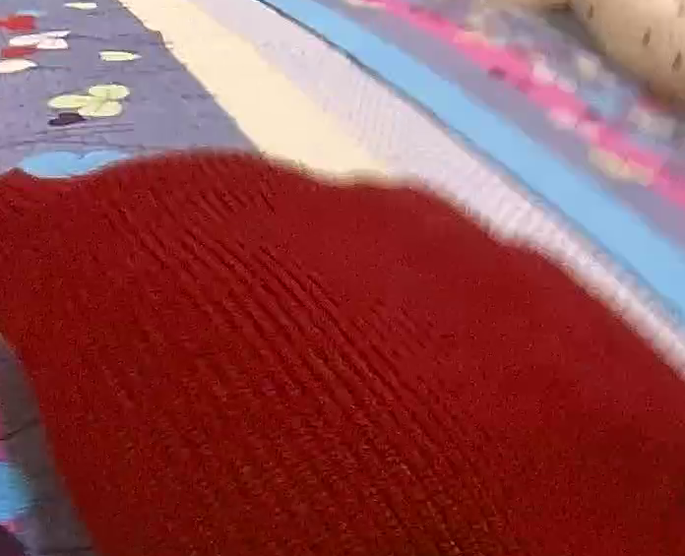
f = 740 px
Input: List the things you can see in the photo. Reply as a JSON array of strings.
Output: ["red ribbed knit fabric item", "multicolored patterned cloth with stripes", "beige object with small dark marks at the top right"]
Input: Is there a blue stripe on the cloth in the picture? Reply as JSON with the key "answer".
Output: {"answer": "yes"}
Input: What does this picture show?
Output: A dark red ribbed knit fabric item lies spread out on a colorful patterned cloth with stripes and flower or leaf shapes.
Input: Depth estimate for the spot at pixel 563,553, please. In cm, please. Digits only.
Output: 16.6
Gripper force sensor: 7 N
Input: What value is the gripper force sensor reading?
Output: 7 N
